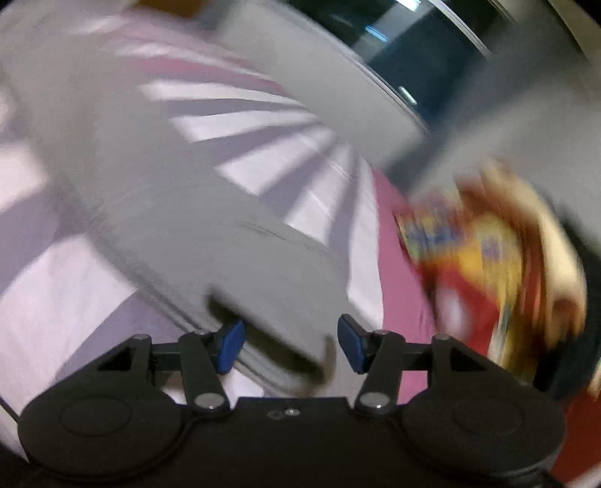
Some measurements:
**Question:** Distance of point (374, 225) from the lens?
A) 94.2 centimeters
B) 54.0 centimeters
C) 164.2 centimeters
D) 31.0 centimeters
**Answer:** B

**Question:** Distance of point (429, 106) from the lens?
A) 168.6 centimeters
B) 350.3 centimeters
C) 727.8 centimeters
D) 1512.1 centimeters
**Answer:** A

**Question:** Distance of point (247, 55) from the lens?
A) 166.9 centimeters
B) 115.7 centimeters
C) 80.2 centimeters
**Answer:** A

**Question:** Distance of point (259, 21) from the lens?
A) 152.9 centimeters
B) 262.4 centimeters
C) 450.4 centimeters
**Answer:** A

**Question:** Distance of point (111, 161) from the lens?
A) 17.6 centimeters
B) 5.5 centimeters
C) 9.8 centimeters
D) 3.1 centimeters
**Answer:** A

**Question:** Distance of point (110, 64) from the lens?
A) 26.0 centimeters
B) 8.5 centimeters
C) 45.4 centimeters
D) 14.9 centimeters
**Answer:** A

